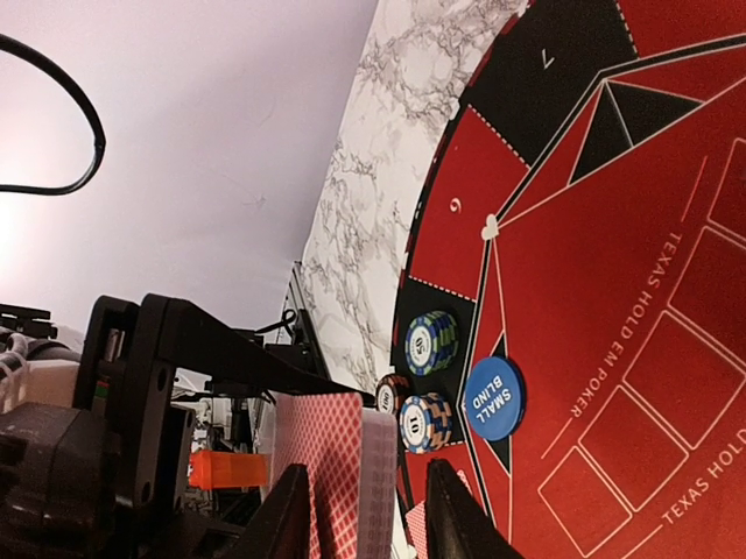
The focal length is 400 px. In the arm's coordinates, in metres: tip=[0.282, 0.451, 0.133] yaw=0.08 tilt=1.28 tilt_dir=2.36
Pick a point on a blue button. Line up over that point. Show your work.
Blue button: pixel (495, 387)
Spot straight below the gripper: (367, 479)
Offset right in the image ~ -0.073 m, ignoring height (the point only appears right of the landing spot because of the viewpoint)
Offset up in the image ~ 0.032 m
Image right, in the arm's axes = (cos(yaw), sin(yaw)) = (cos(0.08), sin(0.08)) = (0.997, 0.080)
Image up, in the arm's axes = (-sin(yaw), cos(yaw)) = (-0.080, 0.997)
Move = offset right * image right + offset up * image up = -0.073 * (0.997, 0.080) + 0.032 * (-0.080, 0.997) = (-0.075, 0.026) m
New position = tip + move = (0.282, 0.451) + (-0.075, 0.026) = (0.207, 0.477) m
Length of the move = sqrt((-0.075)**2 + 0.026**2) = 0.079 m
Lined up before the move (within 0.02 m)? 0.079 >= 0.02, so no
